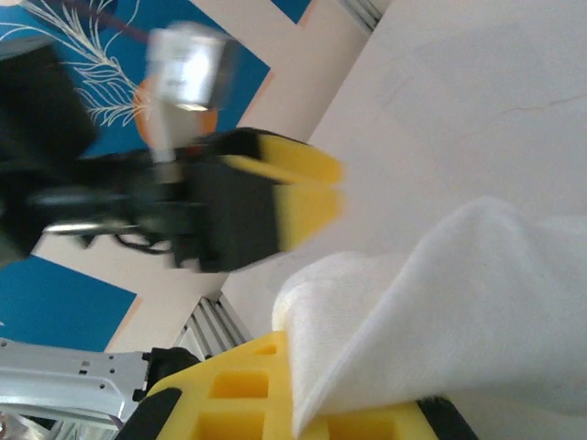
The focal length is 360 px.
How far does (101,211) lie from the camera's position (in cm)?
22.3

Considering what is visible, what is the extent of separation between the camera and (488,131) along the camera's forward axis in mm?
397

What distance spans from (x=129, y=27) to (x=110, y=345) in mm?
593

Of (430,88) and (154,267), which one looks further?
(154,267)

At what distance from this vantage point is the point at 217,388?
0.07m

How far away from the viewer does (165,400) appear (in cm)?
6.0

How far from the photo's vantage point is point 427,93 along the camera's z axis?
0.51 metres

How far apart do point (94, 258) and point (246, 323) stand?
1.027 ft

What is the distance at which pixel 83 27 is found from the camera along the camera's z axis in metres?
0.58

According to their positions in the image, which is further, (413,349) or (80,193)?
(80,193)

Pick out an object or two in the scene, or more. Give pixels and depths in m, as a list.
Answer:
- t-shirt [459,312]: 0.072 m

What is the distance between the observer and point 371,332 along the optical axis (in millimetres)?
66

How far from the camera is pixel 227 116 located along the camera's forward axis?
719 mm

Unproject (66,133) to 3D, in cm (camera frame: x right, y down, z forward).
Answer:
(-13.0, -5.0, 20.6)

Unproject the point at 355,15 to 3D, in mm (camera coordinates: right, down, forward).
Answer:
(141, -454, 791)

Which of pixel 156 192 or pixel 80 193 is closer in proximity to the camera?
pixel 156 192

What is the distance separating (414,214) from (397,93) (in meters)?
0.25

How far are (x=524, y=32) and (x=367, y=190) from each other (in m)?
0.26
